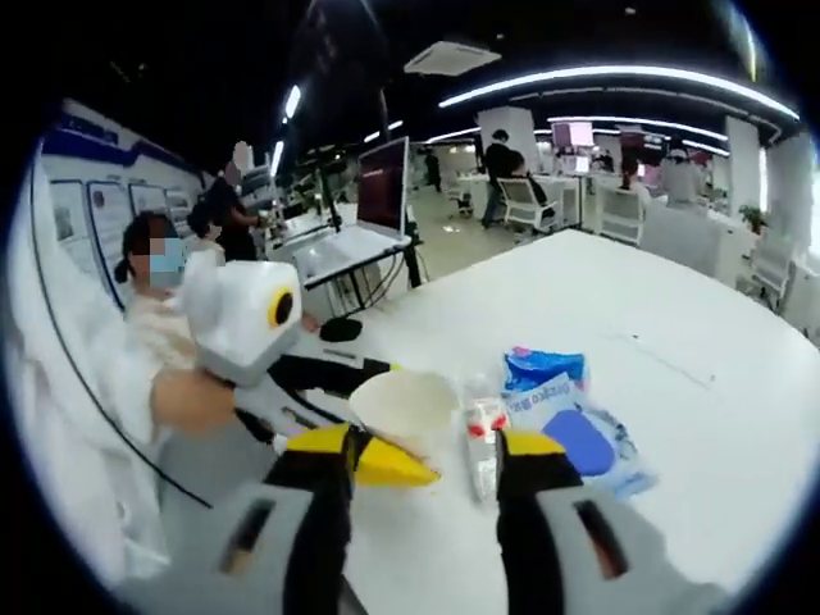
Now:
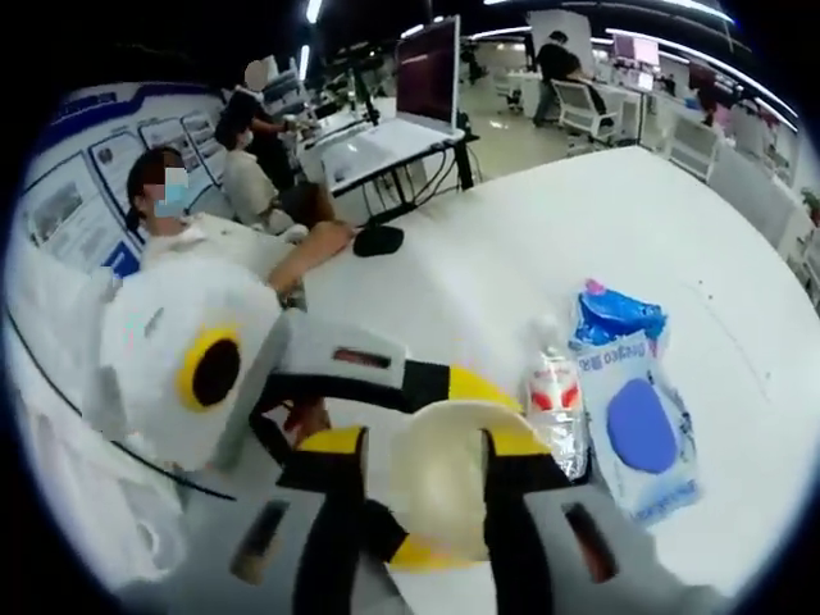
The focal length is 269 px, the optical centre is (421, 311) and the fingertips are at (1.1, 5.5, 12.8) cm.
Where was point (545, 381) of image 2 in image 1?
[477, 415]
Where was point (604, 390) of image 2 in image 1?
[535, 422]
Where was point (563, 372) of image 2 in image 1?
[491, 407]
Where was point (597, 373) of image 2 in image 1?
[528, 411]
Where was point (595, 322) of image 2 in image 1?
[522, 375]
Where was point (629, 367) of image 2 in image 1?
[557, 402]
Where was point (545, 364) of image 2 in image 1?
[475, 404]
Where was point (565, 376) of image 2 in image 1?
[494, 410]
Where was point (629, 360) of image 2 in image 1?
[556, 397]
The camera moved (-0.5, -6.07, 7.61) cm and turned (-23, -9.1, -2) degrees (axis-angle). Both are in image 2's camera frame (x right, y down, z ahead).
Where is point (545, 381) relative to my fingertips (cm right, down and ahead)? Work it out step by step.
In image 1: (477, 415)
Lens distortion: small
Corrected for the turn = (477, 415) rotated by (23, 9.1, 2) degrees = (516, 307)
Shift in y = 307 - 381 = -74 px
Pixels from centre = 307 - 311 = -4 px
Depth = (focal length * move down - pixels from centre * move ahead) / shift = (269 * (-6.07) - (-4) * 7.61) / (-74) = (-1632.83 - (-30.44)) / (-74) = -1602.39 / (-74) = 21.7 cm
Right of the camera: about 11.1 cm
Down from the camera: about 6.2 cm
From the fingertips = (right, down, depth) - fingertips = (11.1, 6.2, 21.7) - (1.1, 5.5, 12.8) = (10.0, 0.7, 8.9) cm
Between the fingers? no
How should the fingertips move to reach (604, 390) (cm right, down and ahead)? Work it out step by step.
In image 1: (535, 422)
Lens distortion: large, but it mostly cancels out here
Corrected for the turn = (535, 422) rotated by (23, 9.1, 2) degrees = (575, 317)
Shift in y = 317 - 390 = -73 px
Pixels from centre = 317 - 311 = 6 px
Depth = (focal length * move down - pixels from centre * move ahead) / shift = (269 * (-6.07) - 6 * 7.61) / (-73) = (-1632.83 - 45.66) / (-73) = -1678.49 / (-73) = 23.0 cm
Right of the camera: about 19.4 cm
Down from the camera: about 8.4 cm
From the fingertips = (right, down, depth) - fingertips = (19.4, 8.4, 23.0) - (1.1, 5.5, 12.8) = (18.3, 2.9, 10.2) cm
Between the fingers? no
